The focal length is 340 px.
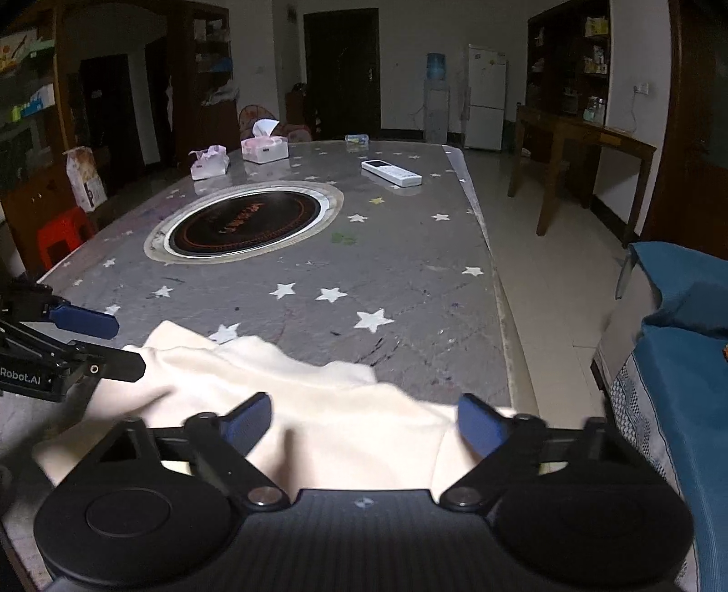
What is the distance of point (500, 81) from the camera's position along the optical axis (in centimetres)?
319.9

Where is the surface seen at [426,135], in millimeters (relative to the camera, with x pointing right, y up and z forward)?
(842, 2434, 4072)

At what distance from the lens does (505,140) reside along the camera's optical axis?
3721 millimetres

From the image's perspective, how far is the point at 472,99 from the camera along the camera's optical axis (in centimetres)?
341.6

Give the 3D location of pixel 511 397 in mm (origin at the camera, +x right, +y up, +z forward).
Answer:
(101, -56, 212)

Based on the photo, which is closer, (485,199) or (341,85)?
(485,199)

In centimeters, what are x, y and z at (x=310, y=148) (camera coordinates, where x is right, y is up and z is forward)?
(-14.7, 46.4, 84.9)

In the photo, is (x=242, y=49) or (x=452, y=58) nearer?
(x=242, y=49)

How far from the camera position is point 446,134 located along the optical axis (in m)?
4.005

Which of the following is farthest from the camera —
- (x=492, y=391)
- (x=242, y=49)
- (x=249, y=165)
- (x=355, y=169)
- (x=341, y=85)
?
(x=341, y=85)

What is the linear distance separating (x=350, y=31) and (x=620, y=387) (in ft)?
16.054

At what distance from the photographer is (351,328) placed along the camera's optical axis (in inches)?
10.67

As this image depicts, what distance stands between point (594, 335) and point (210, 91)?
424.7 cm

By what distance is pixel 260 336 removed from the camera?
10.46 inches

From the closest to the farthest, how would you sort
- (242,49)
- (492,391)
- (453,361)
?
(492,391)
(453,361)
(242,49)

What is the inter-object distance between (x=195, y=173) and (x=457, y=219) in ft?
2.011

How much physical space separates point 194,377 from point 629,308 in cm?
109.0

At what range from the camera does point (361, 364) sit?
0.241 m

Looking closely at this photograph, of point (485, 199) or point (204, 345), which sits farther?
point (485, 199)

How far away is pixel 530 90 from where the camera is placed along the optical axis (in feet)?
10.814

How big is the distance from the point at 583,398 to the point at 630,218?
5.353ft

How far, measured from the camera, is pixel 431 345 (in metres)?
0.254

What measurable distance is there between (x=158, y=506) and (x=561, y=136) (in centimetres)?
213.7
